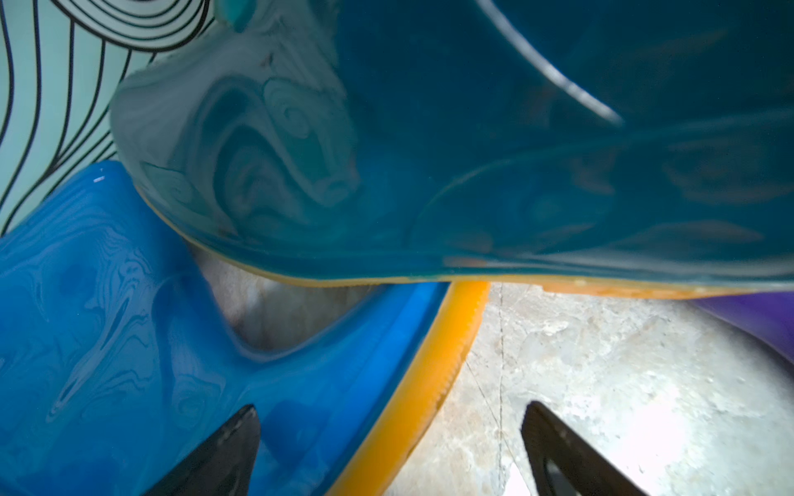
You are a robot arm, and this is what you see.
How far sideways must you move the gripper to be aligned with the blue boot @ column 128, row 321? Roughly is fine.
Maybe 147 millimetres left.

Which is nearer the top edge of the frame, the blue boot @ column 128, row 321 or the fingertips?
The blue boot @ column 128, row 321 is closer to the top edge than the fingertips.

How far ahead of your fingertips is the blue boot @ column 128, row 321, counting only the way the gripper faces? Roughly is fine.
Estimated 60 millimetres.

